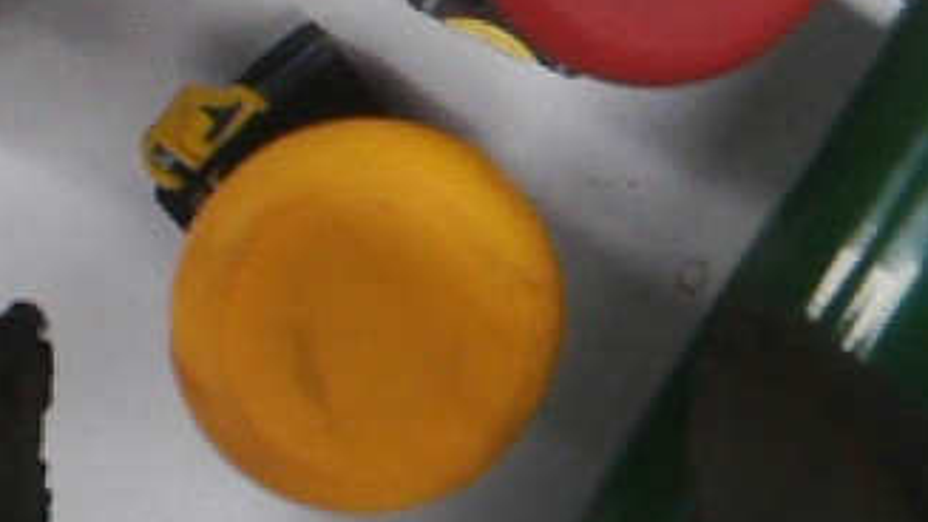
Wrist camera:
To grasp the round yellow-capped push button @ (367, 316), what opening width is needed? Approximately 3.8 cm.
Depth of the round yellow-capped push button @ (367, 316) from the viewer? Around 13.2 cm.
